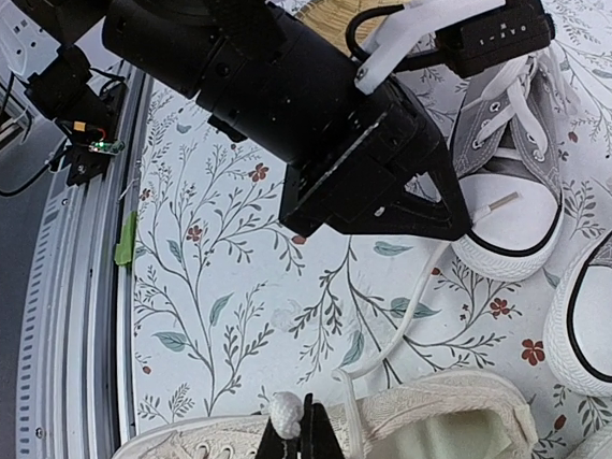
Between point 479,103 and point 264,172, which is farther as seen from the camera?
point 264,172

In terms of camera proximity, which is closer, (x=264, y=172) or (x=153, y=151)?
(x=264, y=172)

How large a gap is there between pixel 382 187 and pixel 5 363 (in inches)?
16.85

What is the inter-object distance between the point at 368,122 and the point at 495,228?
0.114 m

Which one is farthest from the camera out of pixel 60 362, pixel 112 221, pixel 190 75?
pixel 112 221

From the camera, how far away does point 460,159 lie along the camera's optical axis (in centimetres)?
21.8

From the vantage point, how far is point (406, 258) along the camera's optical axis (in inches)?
9.46

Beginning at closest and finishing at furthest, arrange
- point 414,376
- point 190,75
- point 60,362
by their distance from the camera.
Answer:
point 190,75 < point 414,376 < point 60,362

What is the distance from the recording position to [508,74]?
0.208 meters

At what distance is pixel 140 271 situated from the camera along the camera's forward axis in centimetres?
30.1

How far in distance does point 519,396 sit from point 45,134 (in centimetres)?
73.0

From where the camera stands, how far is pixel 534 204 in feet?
0.613

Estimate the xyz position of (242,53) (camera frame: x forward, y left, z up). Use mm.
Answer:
(118, 22, 62)

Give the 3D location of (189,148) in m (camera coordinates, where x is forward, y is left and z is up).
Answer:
(0.365, 0.122, 0.085)

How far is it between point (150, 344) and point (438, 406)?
0.727 ft

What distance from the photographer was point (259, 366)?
0.231 meters

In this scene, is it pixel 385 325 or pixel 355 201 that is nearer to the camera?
pixel 355 201

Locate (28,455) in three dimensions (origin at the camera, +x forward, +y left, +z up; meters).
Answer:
(0.230, 0.262, -0.215)

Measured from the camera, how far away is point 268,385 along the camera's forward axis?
222mm

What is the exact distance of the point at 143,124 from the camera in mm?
424

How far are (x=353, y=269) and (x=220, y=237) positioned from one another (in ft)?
0.374

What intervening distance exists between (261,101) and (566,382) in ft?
0.663

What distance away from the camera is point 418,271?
23.3cm
